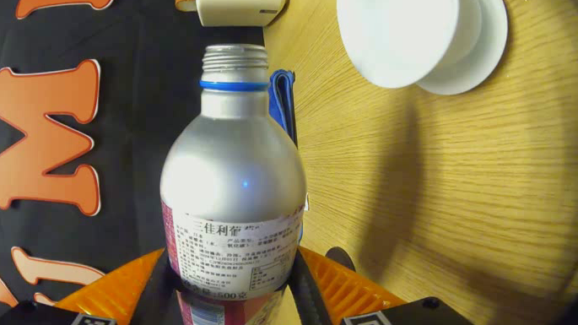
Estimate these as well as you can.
Question: How far off is the point at 222,13 from whoever took this picture?
Options: 18.9 centimeters | 38.8 centimeters
Answer: 38.8 centimeters

Question: Need depth of the point at 181,290 from the camera.
Options: 17.4 centimeters | 10.5 centimeters
Answer: 10.5 centimeters

Question: Give the 3D distance separating the point at 63,27 and the point at 222,13.
Options: 37.9 centimeters | 68.7 centimeters | 124.3 centimeters
Answer: 37.9 centimeters

Question: What's the depth to the point at 24,257?
Options: 57.3 centimeters | 35.2 centimeters | 21.6 centimeters | 13.3 centimeters
Answer: 35.2 centimeters

Question: Tell me the distance from the viewpoint to the point at 63,27.
Options: 18.0 centimeters | 8.9 centimeters | 4.4 centimeters | 36.4 centimeters
Answer: 36.4 centimeters

